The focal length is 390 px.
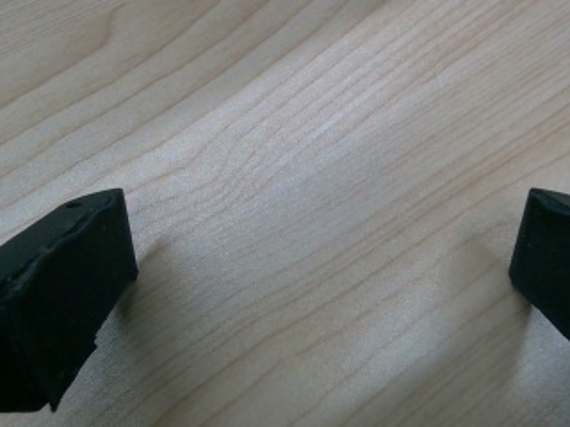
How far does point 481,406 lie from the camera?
8.4cm

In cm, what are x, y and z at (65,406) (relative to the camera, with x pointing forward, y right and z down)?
(8.7, -4.9, 4.3)

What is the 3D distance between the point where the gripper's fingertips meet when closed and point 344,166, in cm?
1.2

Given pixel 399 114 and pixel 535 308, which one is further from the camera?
pixel 399 114

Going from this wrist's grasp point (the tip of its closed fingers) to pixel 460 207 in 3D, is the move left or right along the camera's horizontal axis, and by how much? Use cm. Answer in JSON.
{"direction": "right", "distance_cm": 3.9}

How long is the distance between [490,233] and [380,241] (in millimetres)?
29

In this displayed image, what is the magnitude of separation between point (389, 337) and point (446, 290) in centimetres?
1.9

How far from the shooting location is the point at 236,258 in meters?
0.10

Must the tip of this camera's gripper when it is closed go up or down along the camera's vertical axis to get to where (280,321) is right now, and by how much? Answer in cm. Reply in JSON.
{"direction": "down", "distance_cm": 3.0}

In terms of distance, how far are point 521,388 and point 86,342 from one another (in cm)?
9.2

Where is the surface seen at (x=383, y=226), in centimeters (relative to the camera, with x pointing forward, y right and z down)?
(10.1, 2.6, 0.4)

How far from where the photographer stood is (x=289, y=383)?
8.7 centimetres

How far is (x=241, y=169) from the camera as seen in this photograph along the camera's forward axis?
0.11 m

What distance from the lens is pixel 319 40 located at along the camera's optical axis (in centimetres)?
12.5

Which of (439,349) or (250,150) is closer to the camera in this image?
(439,349)

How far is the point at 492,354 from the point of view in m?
0.09

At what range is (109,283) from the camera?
77mm

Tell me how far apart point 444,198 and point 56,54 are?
127 mm

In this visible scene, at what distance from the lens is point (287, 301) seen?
3.71 inches

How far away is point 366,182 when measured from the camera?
10.6 centimetres

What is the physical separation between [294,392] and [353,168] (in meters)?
0.06

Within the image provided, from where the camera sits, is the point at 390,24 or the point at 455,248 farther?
the point at 390,24

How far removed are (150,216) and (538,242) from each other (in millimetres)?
91

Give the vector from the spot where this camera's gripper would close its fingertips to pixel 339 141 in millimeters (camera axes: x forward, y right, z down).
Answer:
(3, 8, -16)

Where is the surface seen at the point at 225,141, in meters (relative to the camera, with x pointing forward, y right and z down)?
(0.111, -0.017, -0.021)
